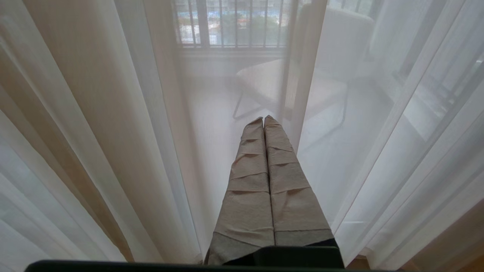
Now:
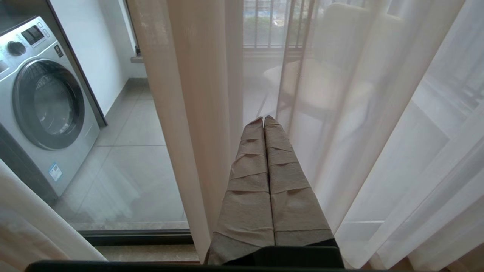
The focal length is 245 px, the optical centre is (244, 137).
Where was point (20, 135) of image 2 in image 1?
out of view
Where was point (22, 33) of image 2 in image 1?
out of view
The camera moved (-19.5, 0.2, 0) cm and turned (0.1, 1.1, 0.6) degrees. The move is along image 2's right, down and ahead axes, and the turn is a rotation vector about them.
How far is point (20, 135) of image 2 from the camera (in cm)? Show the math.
Match in image 1: out of view, so can't triangulate
Estimated depth: about 93.9 cm
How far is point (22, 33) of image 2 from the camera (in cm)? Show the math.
Match in image 1: out of view, so can't triangulate
Estimated depth: about 95.4 cm
